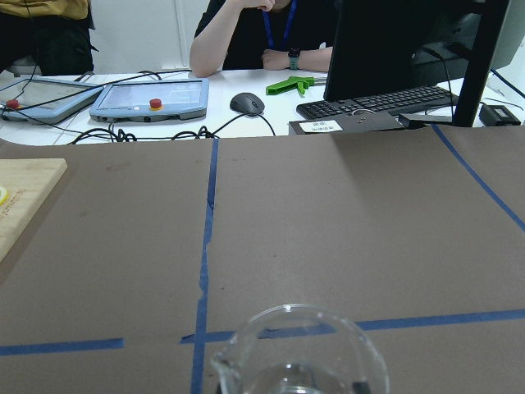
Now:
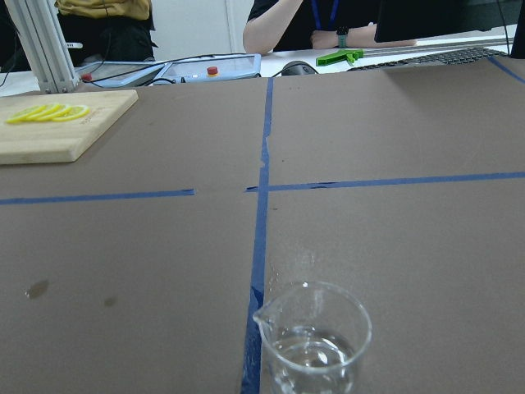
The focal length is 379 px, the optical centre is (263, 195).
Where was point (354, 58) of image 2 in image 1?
[305, 88]
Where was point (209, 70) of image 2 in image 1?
[152, 103]
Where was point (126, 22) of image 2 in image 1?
[61, 24]
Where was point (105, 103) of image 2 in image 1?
[27, 181]
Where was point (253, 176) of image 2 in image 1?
[189, 316]
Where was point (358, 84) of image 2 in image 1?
[306, 158]
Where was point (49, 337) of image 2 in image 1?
out of view
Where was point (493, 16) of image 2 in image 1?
[439, 73]
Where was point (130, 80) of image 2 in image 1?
[64, 110]
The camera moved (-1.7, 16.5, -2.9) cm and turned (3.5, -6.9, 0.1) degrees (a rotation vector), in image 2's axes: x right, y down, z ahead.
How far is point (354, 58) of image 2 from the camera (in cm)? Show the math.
Match in image 1: (305, 88)
Lens distortion: small
With the camera's turn undone = (305, 88) rotated by (-3.5, 6.9, -0.1) degrees = (351, 111)
Disparity in y = 111 - 58 = 53 px
Pixels from centre = 111 - 195 = -84 px
Depth = (focal length * move down - pixels from centre * move ahead) / disparity = (379 * 16.5 - (-84) * (-2.9)) / 53 = (6253.5 - 243.6) / 53 = 6009.9 / 53 = 113.4 cm
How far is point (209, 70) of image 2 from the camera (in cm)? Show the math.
Match in image 1: (152, 103)
Lens distortion: small
With the camera's turn undone = (152, 103) rotated by (-3.5, 6.9, -0.1) degrees = (201, 129)
Disparity in y = 129 - 70 = 59 px
Pixels from centre = 129 - 195 = -66 px
Depth = (focal length * move down - pixels from centre * move ahead) / disparity = (379 * 16.5 - (-66) * (-2.9)) / 59 = (6253.5 - 191.4) / 59 = 6062.1 / 59 = 102.7 cm
